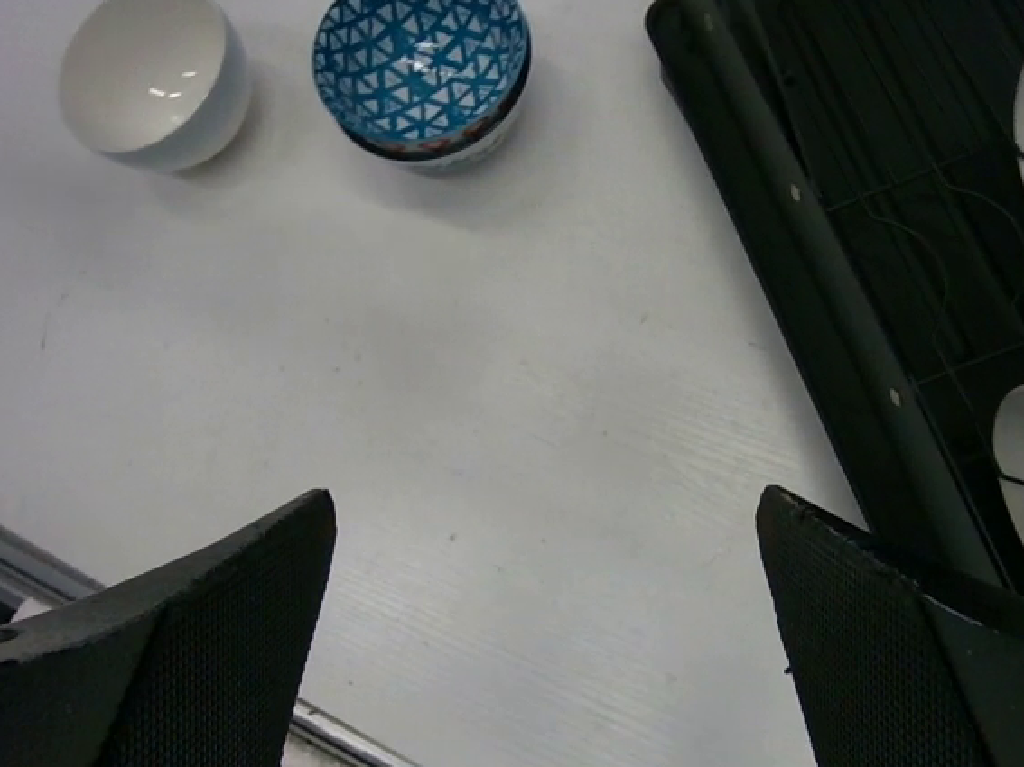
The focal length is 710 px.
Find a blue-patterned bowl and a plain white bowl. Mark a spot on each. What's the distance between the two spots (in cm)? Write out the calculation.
Blue-patterned bowl: at (423, 42), depth: about 42.3 cm
Plain white bowl: at (154, 73), depth: about 45.2 cm
Gap in the image plane: about 17.9 cm
Depth gap = 45.2 - 42.3 = 2.9 cm
Total distance = sqrt(gap in the image plane^2 + depth gap^2) = sqrt(17.9^2 + 2.9^2) = 18.1 cm
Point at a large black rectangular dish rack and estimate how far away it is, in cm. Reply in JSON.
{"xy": [846, 87], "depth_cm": 36.2}
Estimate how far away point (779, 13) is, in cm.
37.7
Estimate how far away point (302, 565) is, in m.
0.129
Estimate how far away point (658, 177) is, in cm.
40.9
